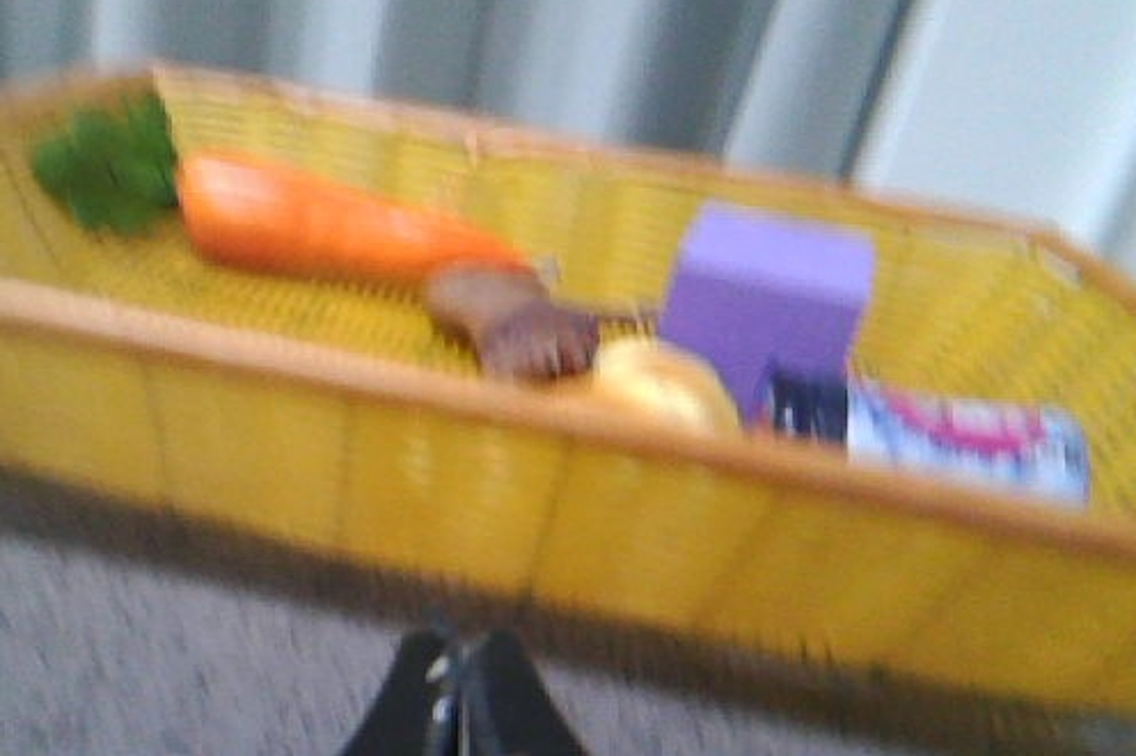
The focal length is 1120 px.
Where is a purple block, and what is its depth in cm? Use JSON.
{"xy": [770, 289], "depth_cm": 35.2}
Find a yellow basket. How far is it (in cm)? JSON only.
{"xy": [303, 413], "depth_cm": 23.2}
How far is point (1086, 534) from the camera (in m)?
0.205
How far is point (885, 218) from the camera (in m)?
0.451
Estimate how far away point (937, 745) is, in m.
0.257
